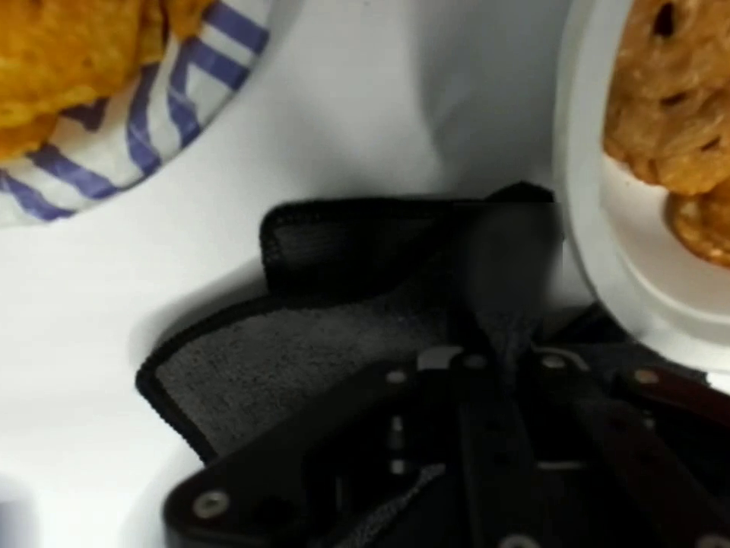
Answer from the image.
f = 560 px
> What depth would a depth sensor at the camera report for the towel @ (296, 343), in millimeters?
175mm
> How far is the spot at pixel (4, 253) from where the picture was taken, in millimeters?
155mm
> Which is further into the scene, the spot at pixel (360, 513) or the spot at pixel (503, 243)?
the spot at pixel (503, 243)
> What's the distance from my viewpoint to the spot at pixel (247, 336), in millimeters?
174mm
